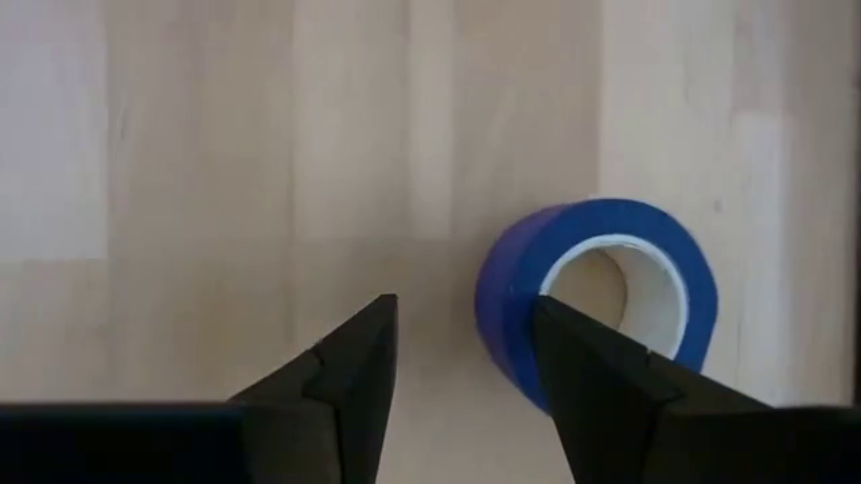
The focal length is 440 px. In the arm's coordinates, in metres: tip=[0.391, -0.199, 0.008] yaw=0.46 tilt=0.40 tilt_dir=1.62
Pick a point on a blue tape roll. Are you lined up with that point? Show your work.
Blue tape roll: at (611, 222)
Spot straight below the gripper: (455, 306)
Offset right in the image: about 0.035 m
Offset up in the image: about 0.024 m
Image right, in the arm's axes = (cos(yaw), sin(yaw)) = (cos(0.46), sin(0.46)) = (0.896, 0.444)
Image up, in the arm's axes = (-sin(yaw), cos(yaw)) = (-0.444, 0.896)
Move = offset right * image right + offset up * image up = 0.035 * (0.896, 0.444) + 0.024 * (-0.444, 0.896) = (0.021, 0.037) m
Goal = tip + move = (0.391, -0.199) + (0.021, 0.037) = (0.412, -0.162) m
Distance to move = sqrt(0.021^2 + 0.037^2) = 0.043 m
Lined up (within 0.02 m)? 0.043 >= 0.02, so no
